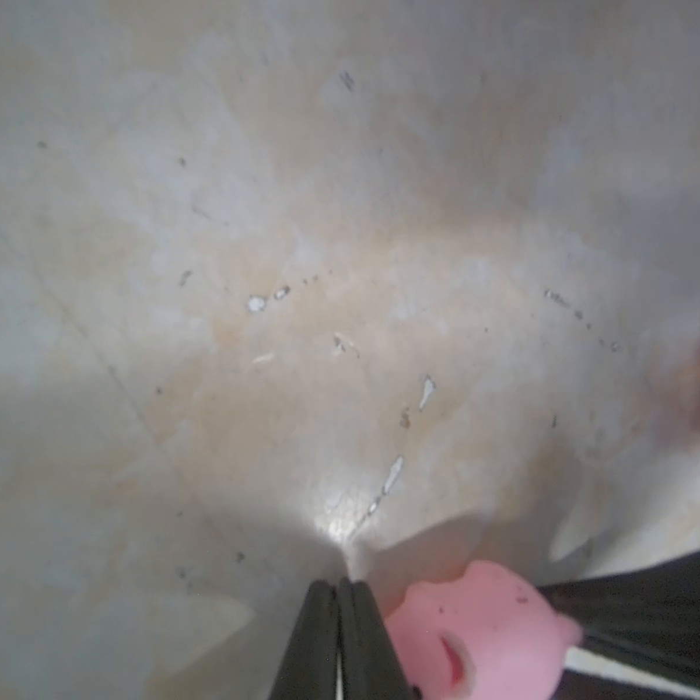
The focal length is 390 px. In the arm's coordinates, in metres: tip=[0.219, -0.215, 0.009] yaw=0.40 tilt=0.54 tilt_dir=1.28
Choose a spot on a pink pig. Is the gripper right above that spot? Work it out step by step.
Pink pig: pixel (479, 635)
Spot straight below the gripper: (325, 587)
Error right in the picture ≈ 0.025 m
Error up in the picture ≈ -0.001 m
Picture right, in the arm's axes = (cos(yaw), sin(yaw)) = (cos(0.40), sin(0.40)) = (0.921, 0.389)
Picture up, in the arm's axes = (-sin(yaw), cos(yaw)) = (-0.389, 0.921)
Move = error right × picture right + error up × picture up = 0.025 × (0.921, 0.389) + (-0.001) × (-0.389, 0.921) = (0.023, 0.009) m
Target = tip + move = (0.219, -0.215) + (0.023, 0.009) = (0.242, -0.206) m
Distance to move = √(0.023² + 0.009²) = 0.025 m
Lined up (within 0.02 m)? 0.025 ≥ 0.02, so no
